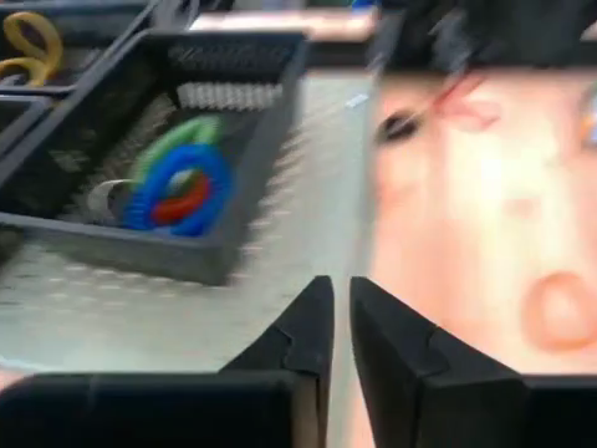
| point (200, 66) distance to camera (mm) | 259 |
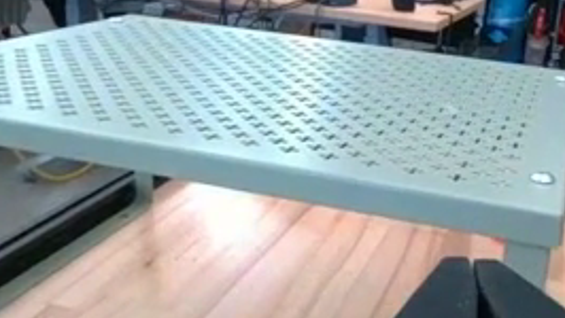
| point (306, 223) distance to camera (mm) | 557 |
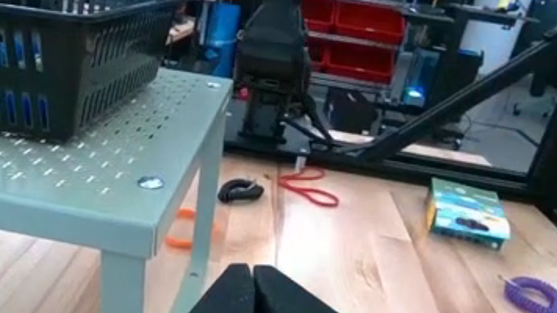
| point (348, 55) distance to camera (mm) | 4122 |
